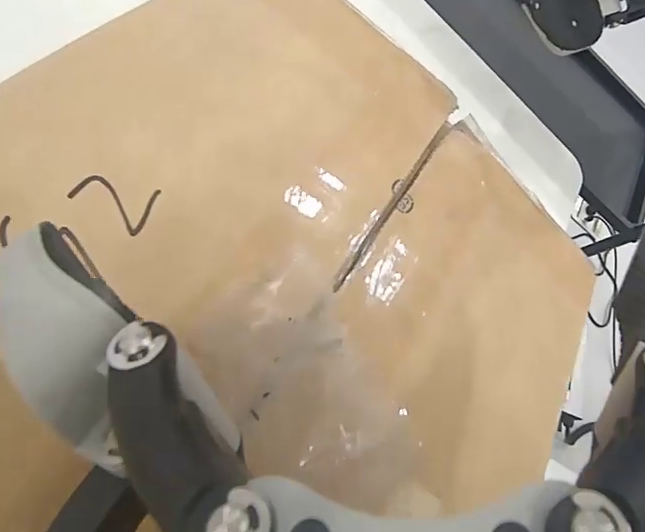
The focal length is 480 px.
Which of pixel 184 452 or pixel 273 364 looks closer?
pixel 184 452

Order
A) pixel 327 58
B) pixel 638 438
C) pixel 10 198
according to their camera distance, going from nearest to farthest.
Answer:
pixel 638 438 < pixel 10 198 < pixel 327 58

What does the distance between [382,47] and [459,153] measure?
62 mm

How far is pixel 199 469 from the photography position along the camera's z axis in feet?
0.234

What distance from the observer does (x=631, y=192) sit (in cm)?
85.8

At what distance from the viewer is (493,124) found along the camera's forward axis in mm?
489

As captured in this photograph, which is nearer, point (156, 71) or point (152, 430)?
point (152, 430)

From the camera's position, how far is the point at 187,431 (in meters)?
0.075

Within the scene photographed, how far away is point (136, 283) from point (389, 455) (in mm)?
98

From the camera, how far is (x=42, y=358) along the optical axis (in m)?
0.083

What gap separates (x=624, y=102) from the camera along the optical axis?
944 millimetres

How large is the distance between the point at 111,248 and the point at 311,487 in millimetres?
93

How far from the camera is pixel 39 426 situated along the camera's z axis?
13.3 centimetres

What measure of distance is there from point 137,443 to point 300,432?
9.0 centimetres

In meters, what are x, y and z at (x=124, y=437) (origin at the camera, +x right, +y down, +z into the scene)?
(-0.027, 0.024, 0.075)

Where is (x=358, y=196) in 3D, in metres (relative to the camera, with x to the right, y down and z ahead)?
(0.014, -0.027, 0.187)

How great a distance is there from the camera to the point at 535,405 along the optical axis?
0.202 m

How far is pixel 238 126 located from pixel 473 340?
12.5 centimetres

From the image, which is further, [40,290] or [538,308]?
[538,308]

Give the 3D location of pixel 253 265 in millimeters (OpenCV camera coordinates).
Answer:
(-22, 0, 165)

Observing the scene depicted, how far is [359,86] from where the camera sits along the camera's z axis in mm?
203

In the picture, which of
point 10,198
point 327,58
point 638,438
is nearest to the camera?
point 638,438

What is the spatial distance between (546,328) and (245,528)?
189 millimetres
